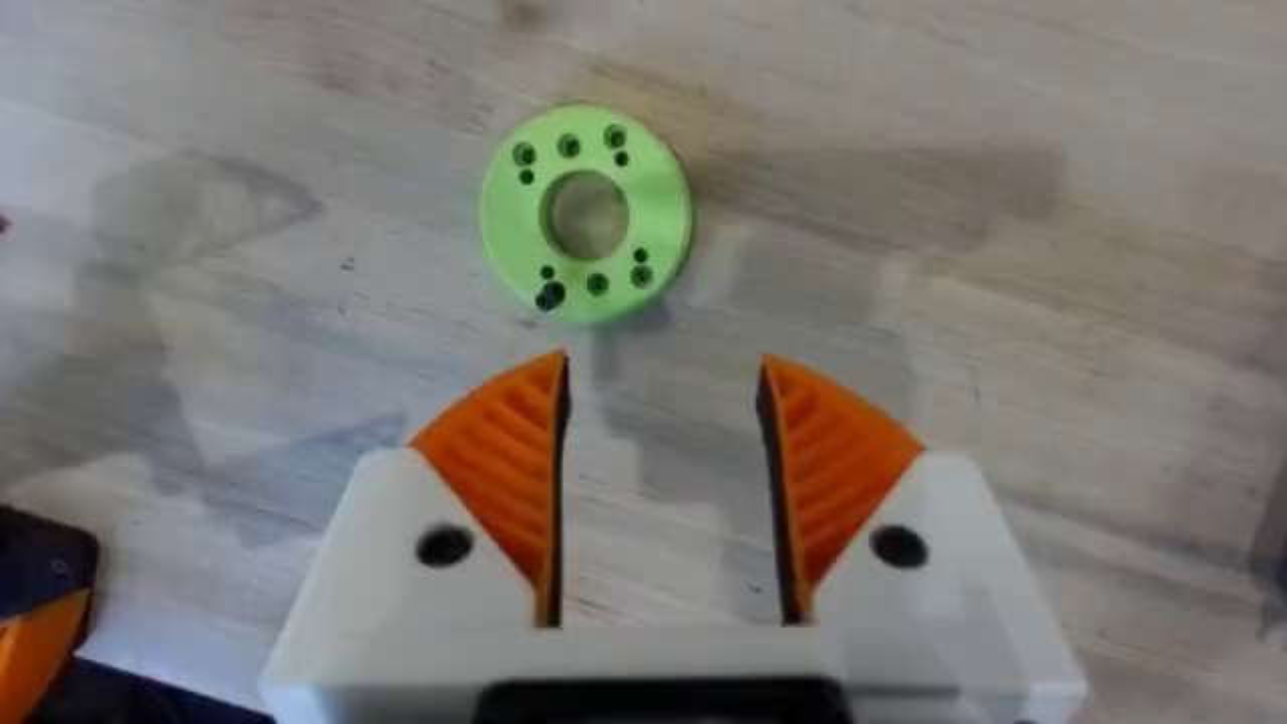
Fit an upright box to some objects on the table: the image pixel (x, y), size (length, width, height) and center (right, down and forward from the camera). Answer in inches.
1. green round disc: [527, 167]; [3.4, 3.3, 0.8]; [-0.9, -2.4, 12.3] in

